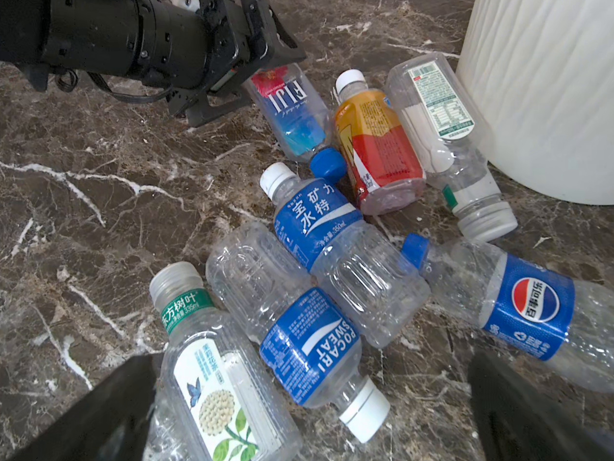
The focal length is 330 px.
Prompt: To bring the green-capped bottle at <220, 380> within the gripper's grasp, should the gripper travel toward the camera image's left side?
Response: yes

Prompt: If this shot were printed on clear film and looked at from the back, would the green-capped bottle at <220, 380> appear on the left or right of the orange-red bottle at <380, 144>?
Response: right

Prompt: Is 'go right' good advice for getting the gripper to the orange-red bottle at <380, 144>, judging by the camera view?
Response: yes

